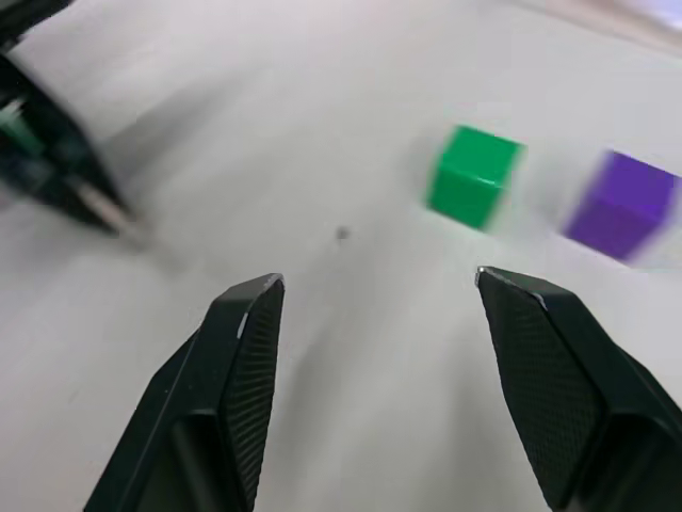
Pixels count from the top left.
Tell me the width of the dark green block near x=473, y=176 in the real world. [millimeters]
approx. 27 mm
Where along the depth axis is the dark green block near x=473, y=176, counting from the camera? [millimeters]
approx. 159 mm
